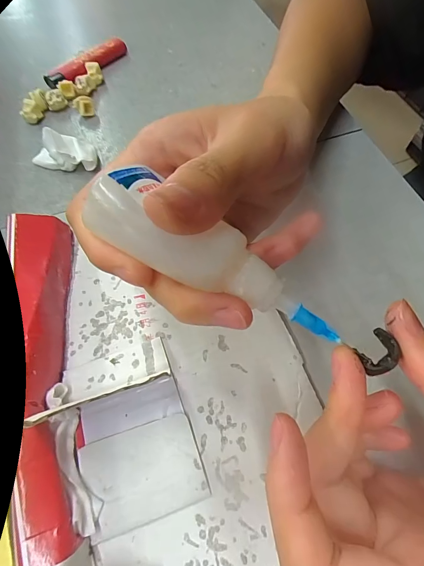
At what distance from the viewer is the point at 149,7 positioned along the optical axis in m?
0.681

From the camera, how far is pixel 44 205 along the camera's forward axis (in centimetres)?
22.5

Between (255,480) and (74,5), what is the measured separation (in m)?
0.886

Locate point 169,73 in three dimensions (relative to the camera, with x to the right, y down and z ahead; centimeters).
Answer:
(-3.8, -18.6, 29.0)

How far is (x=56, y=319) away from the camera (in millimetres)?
171

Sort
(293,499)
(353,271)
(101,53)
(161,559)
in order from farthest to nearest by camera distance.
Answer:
(101,53) > (353,271) > (161,559) > (293,499)

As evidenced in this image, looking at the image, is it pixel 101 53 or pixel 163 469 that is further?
pixel 101 53

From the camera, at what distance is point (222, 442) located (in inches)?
6.02

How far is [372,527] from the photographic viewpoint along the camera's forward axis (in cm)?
10.2

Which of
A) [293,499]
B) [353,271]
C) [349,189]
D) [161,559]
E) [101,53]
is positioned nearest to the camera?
[293,499]

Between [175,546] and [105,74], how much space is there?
0.339m

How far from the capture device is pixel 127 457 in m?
0.147

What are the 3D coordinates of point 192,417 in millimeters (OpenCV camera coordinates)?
(-9, 65, 158)

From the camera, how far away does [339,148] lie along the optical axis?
0.803 ft

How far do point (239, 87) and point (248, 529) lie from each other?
12.20 inches

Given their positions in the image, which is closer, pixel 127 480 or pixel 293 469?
pixel 293 469

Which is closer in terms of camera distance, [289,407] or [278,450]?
[278,450]

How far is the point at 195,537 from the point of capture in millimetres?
136

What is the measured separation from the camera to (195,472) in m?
0.143

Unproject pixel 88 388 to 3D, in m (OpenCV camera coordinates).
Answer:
(-0.061, 0.052, 0.160)

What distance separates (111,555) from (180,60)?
355mm

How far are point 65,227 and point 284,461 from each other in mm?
176

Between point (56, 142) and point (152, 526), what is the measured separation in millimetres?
235
